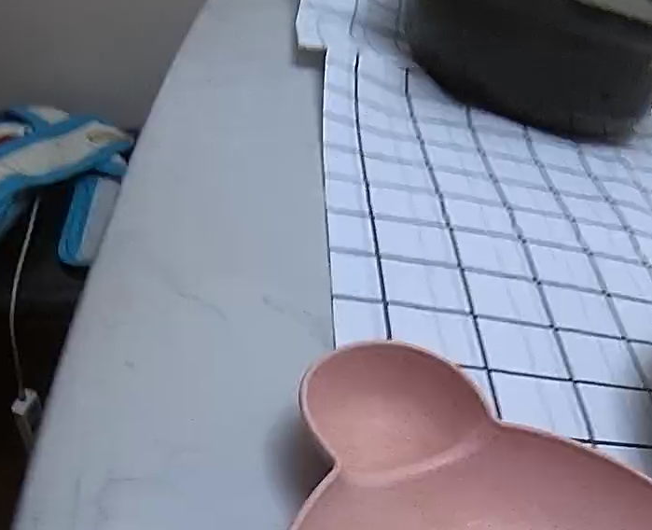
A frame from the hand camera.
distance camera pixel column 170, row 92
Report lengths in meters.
0.509m
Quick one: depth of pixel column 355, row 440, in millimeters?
247mm
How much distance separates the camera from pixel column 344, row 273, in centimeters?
36.1cm
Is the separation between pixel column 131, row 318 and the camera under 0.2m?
no
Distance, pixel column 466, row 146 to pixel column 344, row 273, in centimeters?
20.3cm
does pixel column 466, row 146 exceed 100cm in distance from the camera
no
